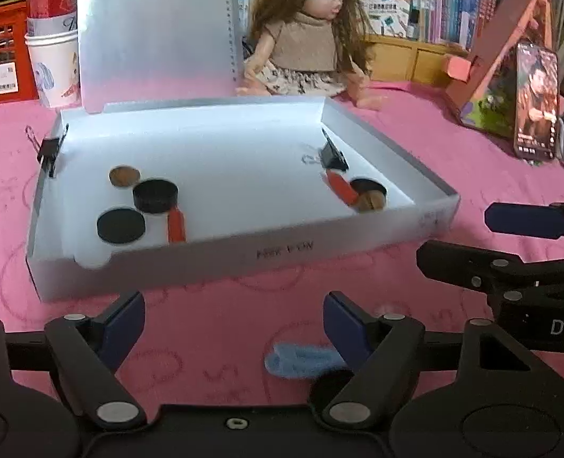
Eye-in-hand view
How far is the point at [500, 11] from where the picture was taken in meters? Approximately 0.500 m.
does the camera sit more than 0.1 m from the point at [370, 361]
Yes or no? No.
Does the gap between the lens and the point at [320, 268] exceed 0.11 m? Yes or no? Yes.
What's the distance from my viewpoint to the point at [184, 135] in meters? Approximately 0.379 m.
